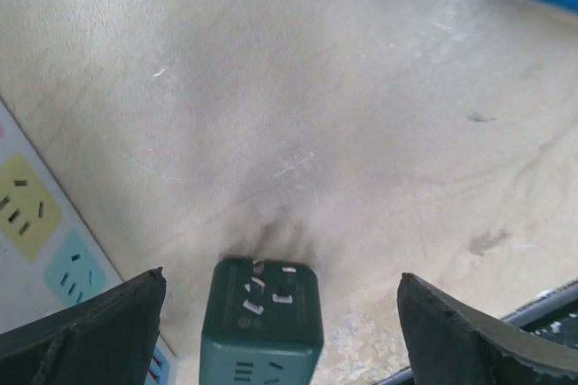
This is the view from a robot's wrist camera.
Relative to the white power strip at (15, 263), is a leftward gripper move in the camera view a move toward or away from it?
toward
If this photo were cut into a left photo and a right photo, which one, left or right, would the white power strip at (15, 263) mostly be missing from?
right
